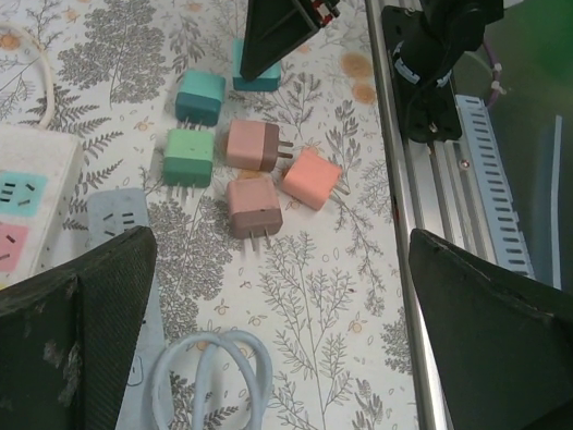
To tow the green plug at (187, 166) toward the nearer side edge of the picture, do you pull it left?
Yes.
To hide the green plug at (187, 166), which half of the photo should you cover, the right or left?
Left.
